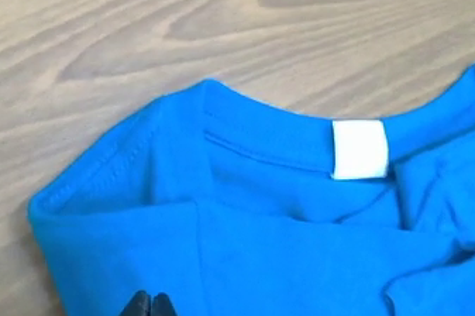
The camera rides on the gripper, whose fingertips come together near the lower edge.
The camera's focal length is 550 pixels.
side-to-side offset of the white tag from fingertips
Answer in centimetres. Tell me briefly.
It comes to 8.5 centimeters right.

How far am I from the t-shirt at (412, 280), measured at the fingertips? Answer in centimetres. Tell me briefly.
I'd put it at 13.4 centimeters.

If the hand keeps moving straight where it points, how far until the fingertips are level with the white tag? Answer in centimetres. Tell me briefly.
9.5 centimeters.

